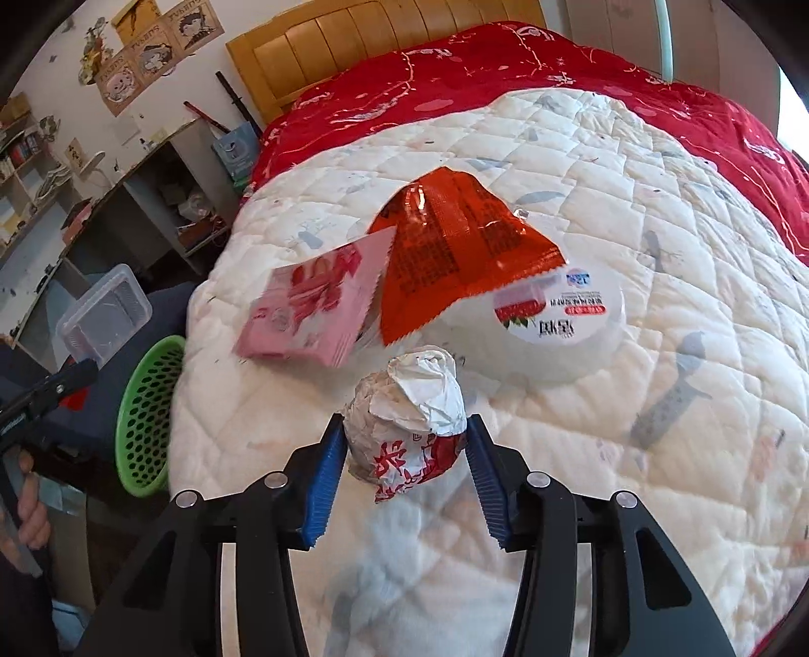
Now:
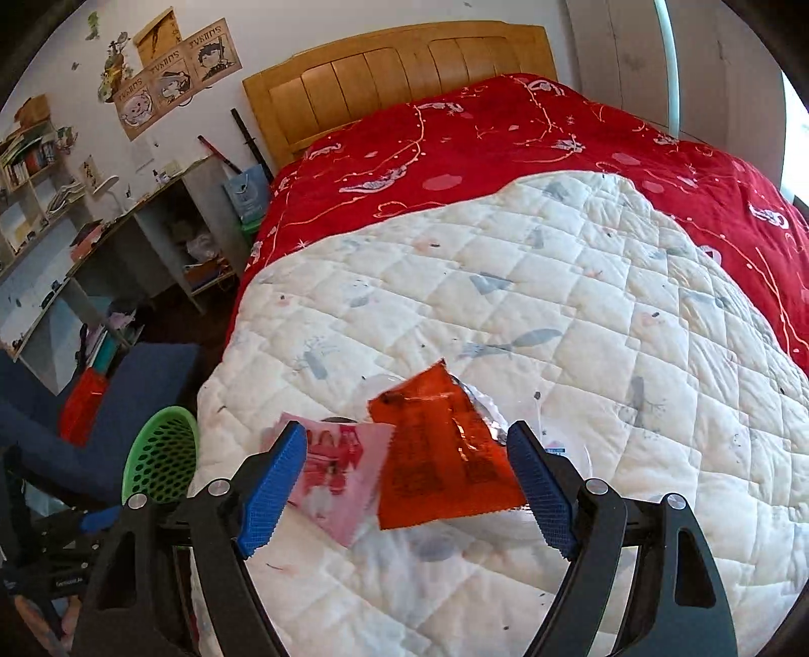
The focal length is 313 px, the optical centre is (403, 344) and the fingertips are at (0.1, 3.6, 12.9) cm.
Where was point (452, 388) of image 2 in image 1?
[459, 173]
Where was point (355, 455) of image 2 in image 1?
[352, 263]
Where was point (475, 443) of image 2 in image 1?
[492, 214]
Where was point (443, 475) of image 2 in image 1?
[456, 252]
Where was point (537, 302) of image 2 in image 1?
[536, 175]
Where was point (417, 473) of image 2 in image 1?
[426, 258]
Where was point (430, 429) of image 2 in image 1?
[438, 211]
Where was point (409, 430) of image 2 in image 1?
[413, 223]
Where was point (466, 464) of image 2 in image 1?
[484, 233]
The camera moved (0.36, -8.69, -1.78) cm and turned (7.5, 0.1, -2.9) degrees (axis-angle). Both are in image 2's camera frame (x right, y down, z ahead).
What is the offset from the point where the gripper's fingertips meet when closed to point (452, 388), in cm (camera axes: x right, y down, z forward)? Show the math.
Same point in image 1: (459, 173)
Lens distortion: too large to triangulate
Depth ≈ 16.7 cm
Right of the camera = (x − centre x) × depth ÷ focal length = (452 − 403) × 16.7 ÷ 313 = 2.6 cm
Down from the camera = (y − centre y) × depth ÷ focal length = (388 − 344) × 16.7 ÷ 313 = 2.3 cm
Offset = (right, down, depth) − fingertips = (2.6, 2.3, 16.7) − (0.1, 3.6, 12.9) = (2.5, -1.3, 3.8) cm
Between the fingers? no
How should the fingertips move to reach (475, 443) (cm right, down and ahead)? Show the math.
Same point in image 1: (492, 214)
Lens distortion: too large to triangulate
Depth ≈ 14.7 cm
Right of the camera ≈ 3.6 cm
Down from the camera ≈ 4.9 cm
Offset = (right, down, depth) − fingertips = (3.6, 4.9, 14.7) − (0.1, 3.6, 12.9) = (3.5, 1.3, 1.8) cm
Between the fingers? maybe
